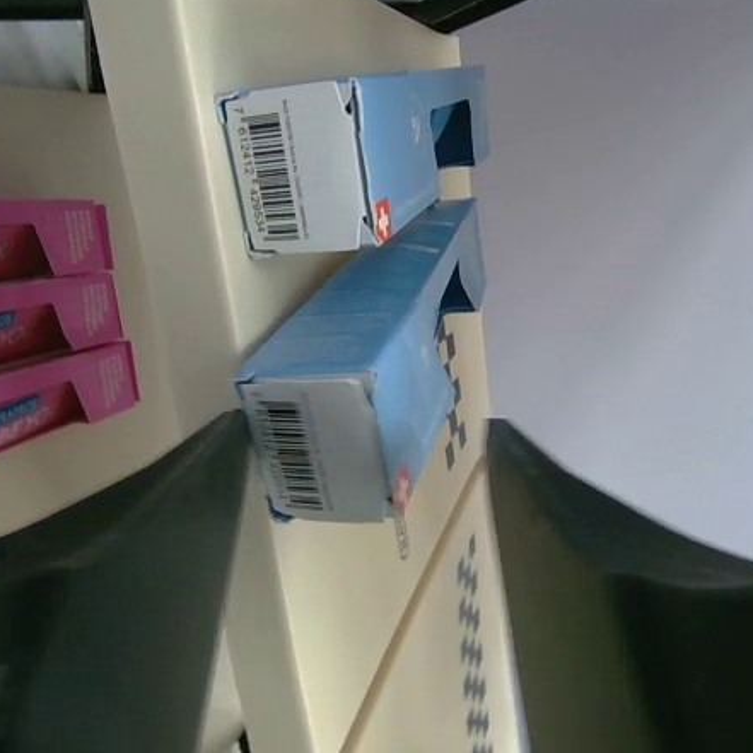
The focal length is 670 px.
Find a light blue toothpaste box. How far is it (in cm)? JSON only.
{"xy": [340, 156], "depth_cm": 14.2}
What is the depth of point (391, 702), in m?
0.25
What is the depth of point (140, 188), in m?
0.15
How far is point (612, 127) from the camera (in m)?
0.38
